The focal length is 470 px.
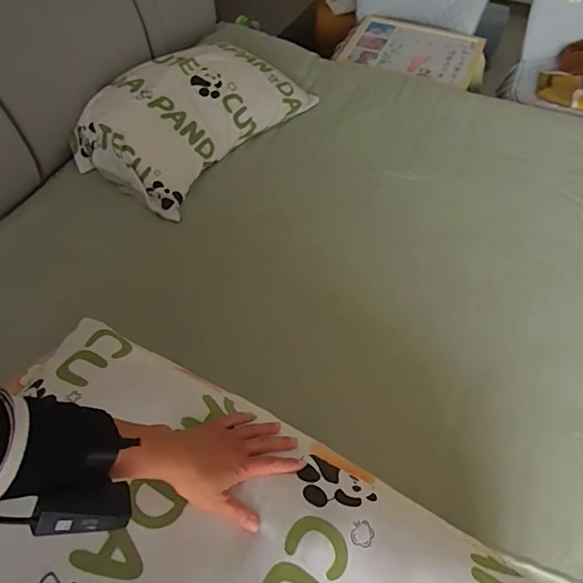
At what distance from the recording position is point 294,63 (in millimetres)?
1453

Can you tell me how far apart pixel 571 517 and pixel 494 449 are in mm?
140

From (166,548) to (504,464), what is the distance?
57.6 cm

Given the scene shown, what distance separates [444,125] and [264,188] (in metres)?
0.551

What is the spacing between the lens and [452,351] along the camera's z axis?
87.1 cm

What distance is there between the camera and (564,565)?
0.690 metres

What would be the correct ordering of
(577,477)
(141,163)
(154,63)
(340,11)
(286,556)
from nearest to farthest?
1. (286,556)
2. (577,477)
3. (141,163)
4. (154,63)
5. (340,11)

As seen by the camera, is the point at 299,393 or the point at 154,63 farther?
the point at 154,63

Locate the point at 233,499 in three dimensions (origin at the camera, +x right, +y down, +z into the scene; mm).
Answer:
(-60, 215, 496)

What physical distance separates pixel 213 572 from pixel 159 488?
0.097 m

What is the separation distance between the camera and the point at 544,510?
736 mm

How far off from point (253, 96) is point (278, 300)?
0.619 meters

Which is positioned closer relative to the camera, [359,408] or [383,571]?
[383,571]

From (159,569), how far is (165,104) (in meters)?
1.002

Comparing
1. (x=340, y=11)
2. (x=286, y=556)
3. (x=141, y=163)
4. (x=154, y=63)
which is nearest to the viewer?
(x=286, y=556)

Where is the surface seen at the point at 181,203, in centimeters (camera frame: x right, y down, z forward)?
(-25.6, -20.8, 110.6)

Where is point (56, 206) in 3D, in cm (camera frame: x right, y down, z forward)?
(-53.5, -19.4, 108.4)

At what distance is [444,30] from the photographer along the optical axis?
5.131 ft

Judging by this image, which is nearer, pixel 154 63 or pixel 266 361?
pixel 266 361

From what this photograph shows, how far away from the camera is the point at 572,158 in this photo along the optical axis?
1.202 m

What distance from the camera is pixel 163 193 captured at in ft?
3.557

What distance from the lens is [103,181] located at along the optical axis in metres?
1.111

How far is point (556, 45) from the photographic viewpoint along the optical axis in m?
1.482
